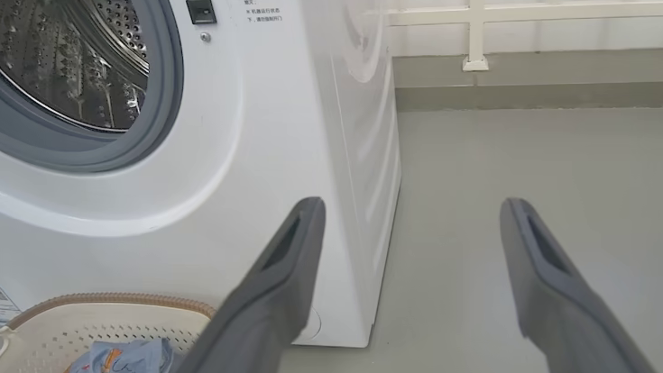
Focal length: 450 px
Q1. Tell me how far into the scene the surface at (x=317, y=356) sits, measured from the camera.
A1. about 0.621 meters

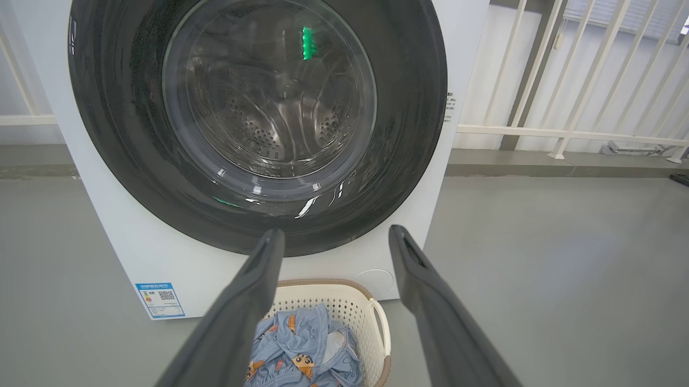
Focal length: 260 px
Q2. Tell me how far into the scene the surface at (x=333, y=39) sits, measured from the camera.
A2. about 0.349 meters

